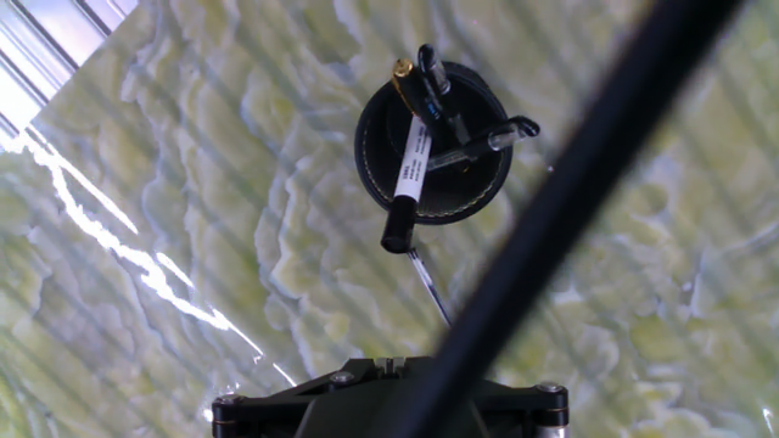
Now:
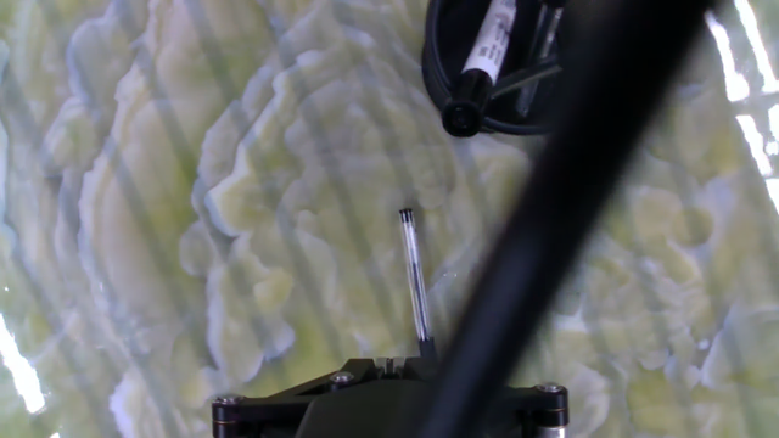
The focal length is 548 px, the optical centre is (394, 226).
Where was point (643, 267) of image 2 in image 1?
[615, 241]
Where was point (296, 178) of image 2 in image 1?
[325, 248]
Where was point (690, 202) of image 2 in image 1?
[642, 181]
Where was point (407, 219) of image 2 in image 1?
[413, 257]
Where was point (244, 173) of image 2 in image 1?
[288, 254]
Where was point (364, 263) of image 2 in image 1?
[394, 293]
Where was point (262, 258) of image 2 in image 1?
[321, 307]
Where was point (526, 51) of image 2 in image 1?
[449, 140]
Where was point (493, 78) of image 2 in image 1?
[417, 199]
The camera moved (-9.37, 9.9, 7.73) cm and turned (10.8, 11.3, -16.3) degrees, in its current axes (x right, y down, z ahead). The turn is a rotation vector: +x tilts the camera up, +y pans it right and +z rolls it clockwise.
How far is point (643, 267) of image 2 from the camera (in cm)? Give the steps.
Same point in image 1: (615, 241)
Lens distortion: small
With the camera's turn undone = (615, 241) rotated by (-10.8, -11.3, 16.3) degrees = (476, 387)
Disparity in x = 476 - 643 = -167 px
Pixels from centre = 476 - 394 = 82 px
Depth = (focal length * move right - pixels from centre * move ahead) / disparity = (548 * (-9.37) - 82 * 7.73) / (-167) = (-5134.76 - 633.86) / (-167) = -5768.62 / (-167) = 34.5 cm
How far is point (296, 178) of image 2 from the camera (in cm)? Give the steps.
Same point in image 1: (325, 248)
Lens distortion: small
With the camera's turn undone = (325, 248) rotated by (-10.8, -11.3, 16.3) degrees = (190, 318)
Disparity in y = 318 - 178 = 140 px
Pixels from centre = 318 - 226 = 92 px
Depth = (focal length * move down - pixels from centre * move ahead) / disparity = (548 * 9.9 - 92 * 7.73) / 140 = (5425.2 - 711.16) / 140 = 4714.04 / 140 = 33.7 cm
